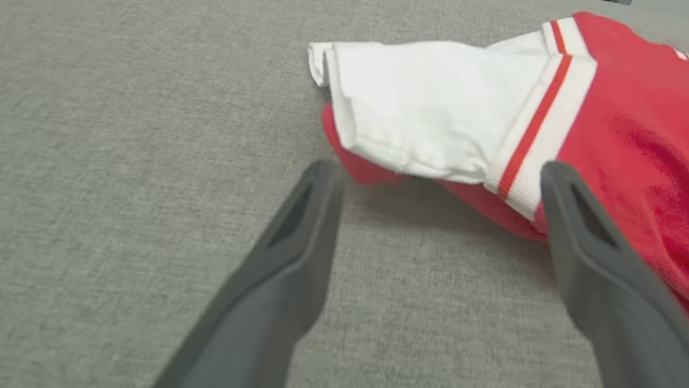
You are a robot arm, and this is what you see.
Input: How far is the spot at (433, 244) away from the spot at (154, 71) (mm)? A rough figure will do.
Output: 146 mm
Input: Give me the depth of the spot at (433, 244). Give it in mm. A rough figure will do.
Output: 177 mm
Input: What distance is the spot at (339, 2) from the camera at (mm)? A rough figure will do.
Output: 302 mm
